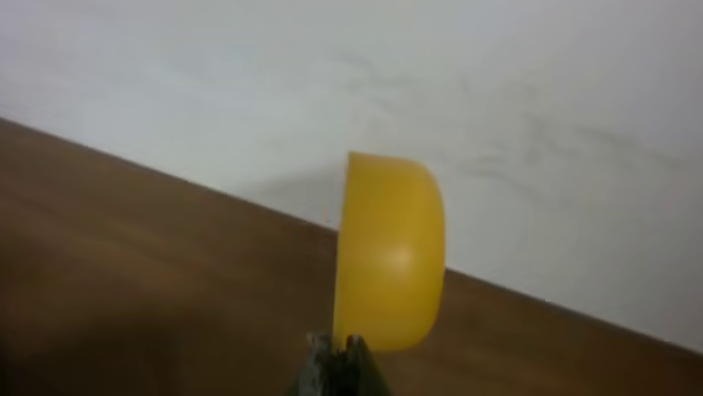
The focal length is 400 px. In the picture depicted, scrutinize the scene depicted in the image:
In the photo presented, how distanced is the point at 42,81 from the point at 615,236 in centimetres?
66.8

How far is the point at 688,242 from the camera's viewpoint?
1.030ft

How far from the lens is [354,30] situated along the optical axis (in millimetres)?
315

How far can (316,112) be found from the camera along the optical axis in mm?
375

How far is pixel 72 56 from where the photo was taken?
460 millimetres

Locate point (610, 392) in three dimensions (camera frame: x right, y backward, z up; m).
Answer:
(0.224, -0.347, -0.169)

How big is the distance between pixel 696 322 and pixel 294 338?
1.164ft

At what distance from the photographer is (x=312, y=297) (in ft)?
1.32

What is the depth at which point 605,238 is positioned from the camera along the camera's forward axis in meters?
0.34

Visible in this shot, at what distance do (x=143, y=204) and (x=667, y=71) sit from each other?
1.680 ft

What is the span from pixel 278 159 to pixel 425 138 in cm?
16.4

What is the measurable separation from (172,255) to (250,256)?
0.08 m

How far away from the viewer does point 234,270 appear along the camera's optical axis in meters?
0.42

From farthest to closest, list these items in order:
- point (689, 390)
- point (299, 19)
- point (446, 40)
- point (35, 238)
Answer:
1. point (35, 238)
2. point (689, 390)
3. point (299, 19)
4. point (446, 40)

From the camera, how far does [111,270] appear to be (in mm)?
409

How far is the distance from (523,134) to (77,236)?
1.527 feet

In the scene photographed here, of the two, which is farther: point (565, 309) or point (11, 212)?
point (11, 212)

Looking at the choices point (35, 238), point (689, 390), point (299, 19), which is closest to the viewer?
point (299, 19)

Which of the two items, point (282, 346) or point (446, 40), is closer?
point (446, 40)

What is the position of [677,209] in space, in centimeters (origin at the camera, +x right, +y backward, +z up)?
(24.2, -30.2, -0.8)

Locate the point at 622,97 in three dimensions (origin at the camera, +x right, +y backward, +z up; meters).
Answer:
(0.181, -0.272, 0.067)

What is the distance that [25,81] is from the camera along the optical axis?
0.53 m
